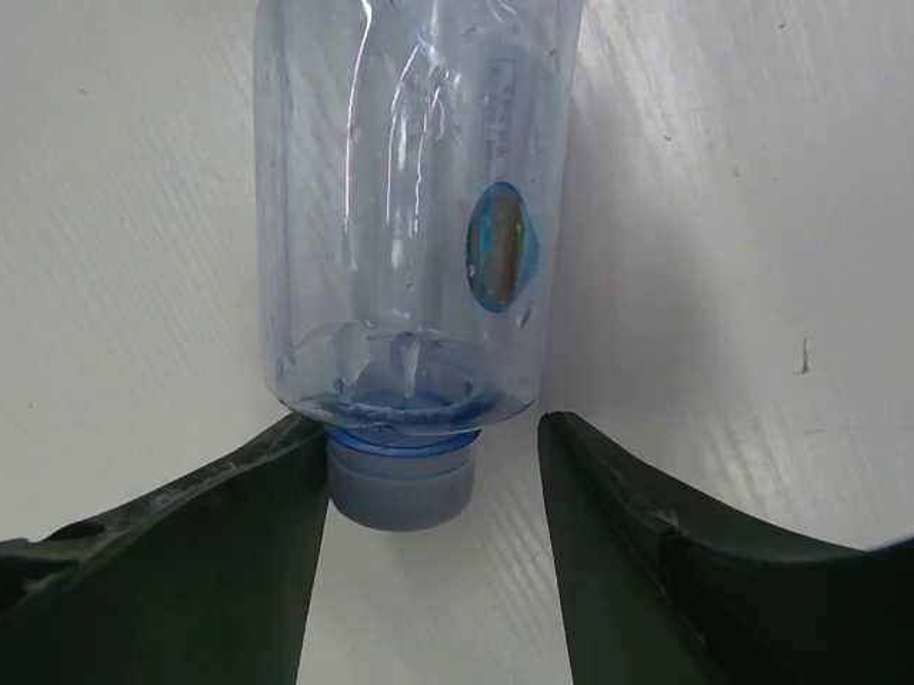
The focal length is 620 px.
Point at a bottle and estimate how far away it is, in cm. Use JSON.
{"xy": [410, 89], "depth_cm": 12.5}
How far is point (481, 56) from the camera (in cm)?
12.6
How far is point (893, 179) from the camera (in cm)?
12.9
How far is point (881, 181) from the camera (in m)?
0.129
